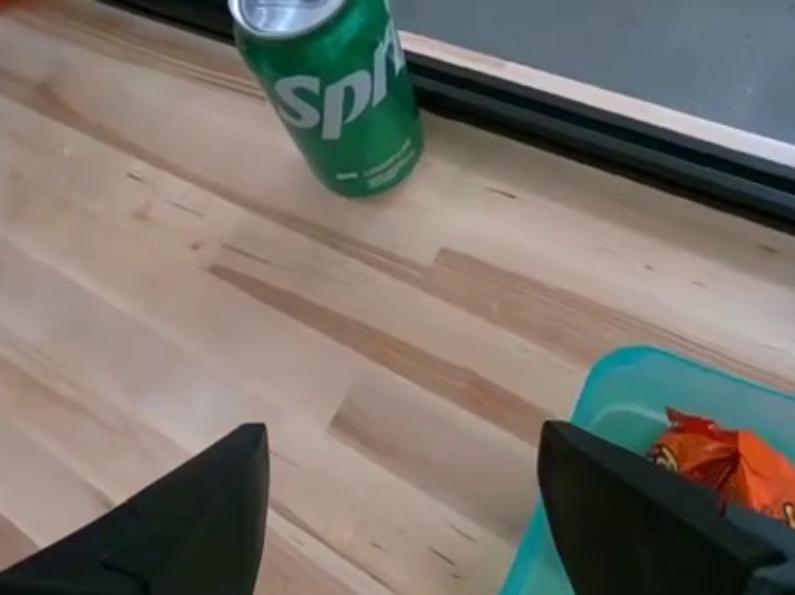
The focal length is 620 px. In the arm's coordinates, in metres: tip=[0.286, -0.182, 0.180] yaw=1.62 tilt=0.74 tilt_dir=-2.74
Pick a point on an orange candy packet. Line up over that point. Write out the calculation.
Orange candy packet: pixel (719, 457)
Spot straight below the gripper: (502, 512)
Gap right in the picture: about 0.086 m
Gap up in the picture: about 0.017 m
Picture right, in the arm's axes = (cos(yaw), sin(yaw)) = (cos(1.62), sin(1.62)) = (-0.049, 0.999)
Picture up, in the arm's axes = (-sin(yaw), cos(yaw)) = (-0.999, -0.049)
Move = gap right * picture right + gap up * picture up = 0.086 * (-0.049, 0.999) + 0.017 * (-0.999, -0.049) = (-0.021, 0.085) m
New position = tip + move = (0.286, -0.182) + (-0.021, 0.085) = (0.265, -0.097) m
Length of the move = sqrt((-0.021)^2 + 0.085^2) = 0.088 m
Lined up to begin with (within 0.02 m)? 0.088 >= 0.02, so no
